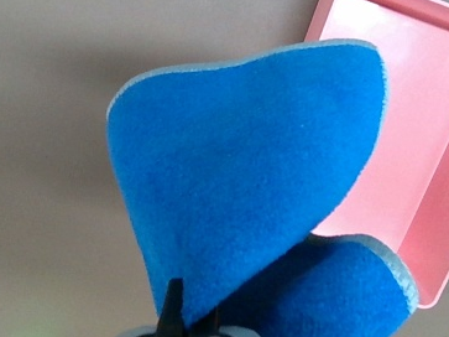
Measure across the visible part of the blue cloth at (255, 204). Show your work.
True size: about 9.0 cm
Edge pixels: (241, 61), (265, 301)
Size in the image = sqrt((265 - 241)^2 + (301 - 61)^2) = 241 px
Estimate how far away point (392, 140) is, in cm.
60.3
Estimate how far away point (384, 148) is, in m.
0.605
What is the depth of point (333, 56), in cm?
18.5
